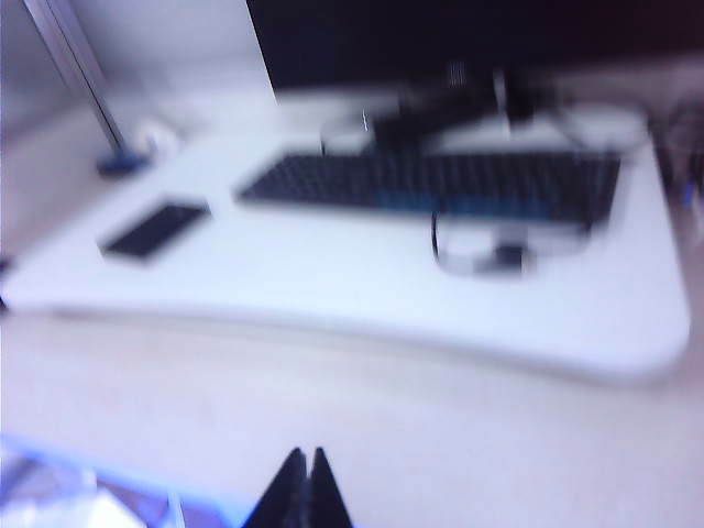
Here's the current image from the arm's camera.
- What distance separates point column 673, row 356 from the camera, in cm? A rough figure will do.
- 34 cm
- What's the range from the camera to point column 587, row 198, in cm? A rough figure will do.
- 47 cm
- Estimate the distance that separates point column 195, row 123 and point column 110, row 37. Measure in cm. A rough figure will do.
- 20 cm
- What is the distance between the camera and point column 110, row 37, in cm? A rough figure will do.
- 90 cm
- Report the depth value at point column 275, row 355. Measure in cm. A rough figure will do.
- 50 cm
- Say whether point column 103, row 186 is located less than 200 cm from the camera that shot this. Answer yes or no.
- yes
